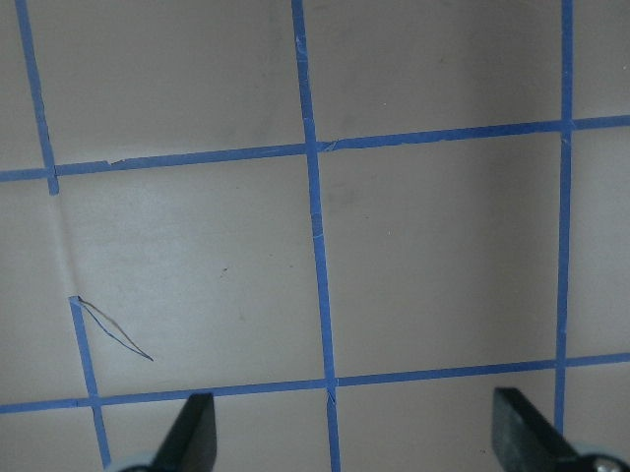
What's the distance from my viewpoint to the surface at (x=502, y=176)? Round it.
44 centimeters
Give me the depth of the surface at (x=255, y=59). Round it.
41 centimeters
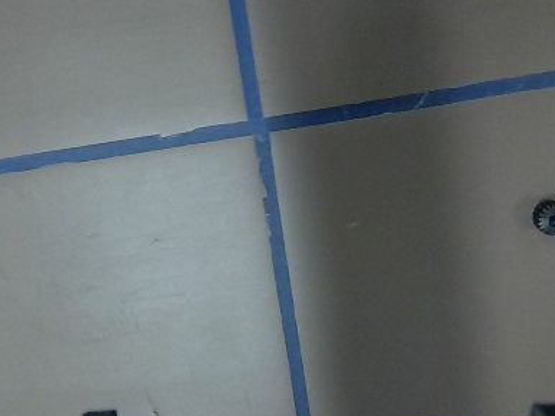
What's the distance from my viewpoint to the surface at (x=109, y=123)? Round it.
43 centimeters
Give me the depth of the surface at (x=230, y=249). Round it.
45 centimeters
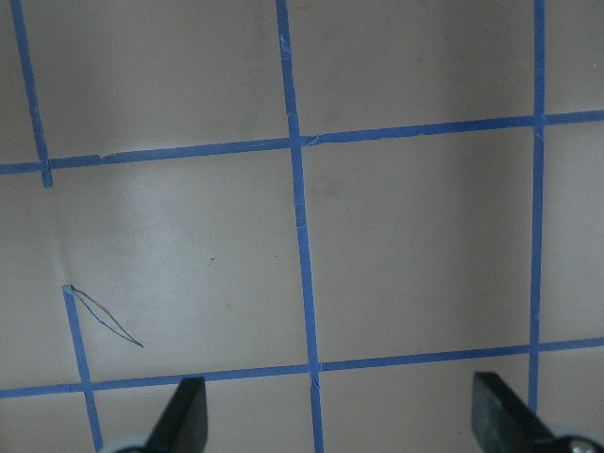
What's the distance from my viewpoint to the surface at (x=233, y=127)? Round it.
43 centimeters
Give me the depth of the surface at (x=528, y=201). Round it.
44 centimeters
